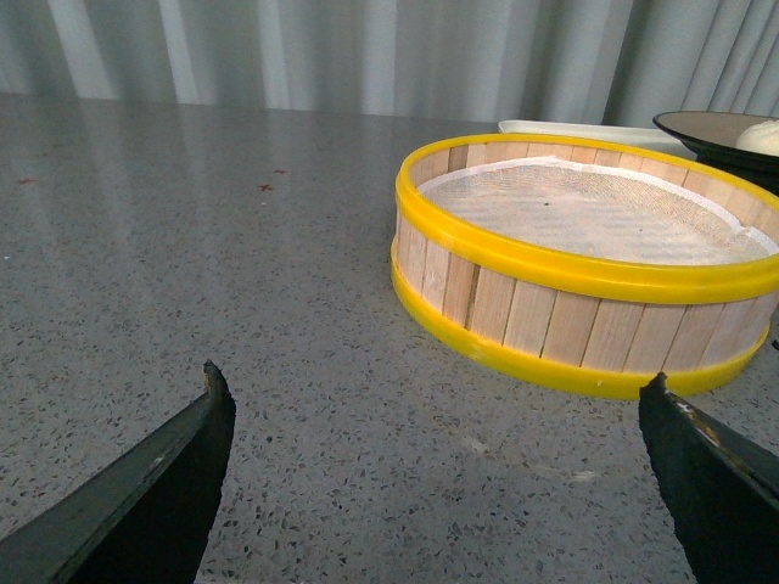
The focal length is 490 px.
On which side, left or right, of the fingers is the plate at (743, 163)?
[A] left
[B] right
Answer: B
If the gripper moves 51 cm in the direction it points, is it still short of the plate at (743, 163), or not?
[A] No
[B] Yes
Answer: A
